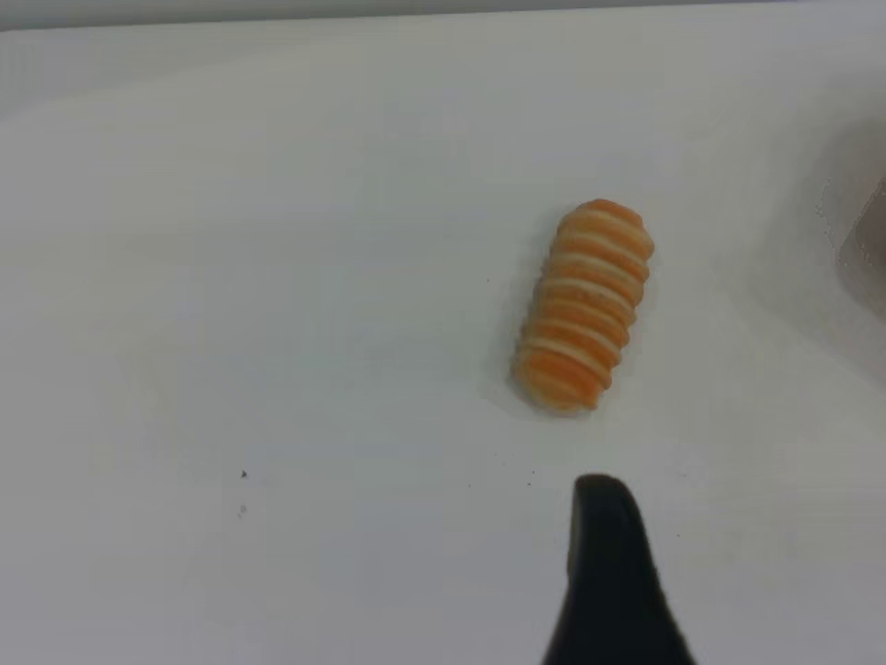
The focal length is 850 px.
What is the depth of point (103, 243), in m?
0.548
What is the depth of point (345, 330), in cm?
53.0
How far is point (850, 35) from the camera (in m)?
0.660
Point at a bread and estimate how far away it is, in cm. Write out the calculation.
Pixel: (583, 306)
Edges: (533, 290), (633, 323)
Size in the image = sqrt((633 - 533)^2 + (323 - 290)^2) = 105 px
Actual size: about 6.4 cm
Distance from the camera = focal length * actual size / size in the image = 850 * 6.4 / 105 = 51.8 cm
